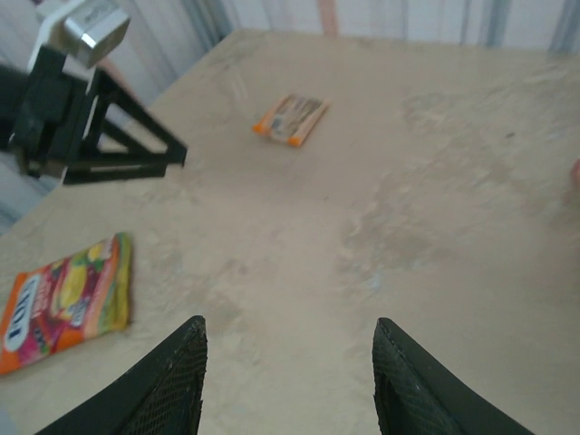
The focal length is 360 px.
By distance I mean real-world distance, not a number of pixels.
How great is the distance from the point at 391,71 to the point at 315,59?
0.14m

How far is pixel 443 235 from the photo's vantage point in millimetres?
349

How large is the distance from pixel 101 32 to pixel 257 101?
0.35 m

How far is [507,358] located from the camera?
0.894 feet

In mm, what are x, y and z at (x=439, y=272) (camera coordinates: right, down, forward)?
(139, 53, 328)

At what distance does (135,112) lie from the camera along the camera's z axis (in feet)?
0.81

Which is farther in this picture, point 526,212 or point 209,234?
point 209,234

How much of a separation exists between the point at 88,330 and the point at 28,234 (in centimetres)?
26.1

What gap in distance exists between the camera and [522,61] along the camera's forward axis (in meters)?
0.46

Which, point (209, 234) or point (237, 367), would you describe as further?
point (209, 234)

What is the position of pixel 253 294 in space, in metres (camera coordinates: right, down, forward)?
(-0.036, 0.081, 0.368)

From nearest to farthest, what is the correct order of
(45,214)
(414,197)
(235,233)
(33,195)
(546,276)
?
(546,276)
(414,197)
(235,233)
(45,214)
(33,195)

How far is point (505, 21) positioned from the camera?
0.47 m

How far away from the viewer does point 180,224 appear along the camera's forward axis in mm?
458

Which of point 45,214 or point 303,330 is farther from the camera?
point 45,214

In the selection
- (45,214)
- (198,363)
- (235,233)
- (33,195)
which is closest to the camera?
(198,363)

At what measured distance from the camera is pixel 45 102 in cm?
20.5

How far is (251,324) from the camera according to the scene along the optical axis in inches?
13.70

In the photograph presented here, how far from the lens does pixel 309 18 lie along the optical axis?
646 mm

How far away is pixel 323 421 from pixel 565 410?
0.17 meters

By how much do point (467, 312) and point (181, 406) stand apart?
0.28 metres

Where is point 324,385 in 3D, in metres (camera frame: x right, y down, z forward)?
(0.031, 0.142, 0.297)

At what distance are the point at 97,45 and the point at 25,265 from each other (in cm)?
38.7
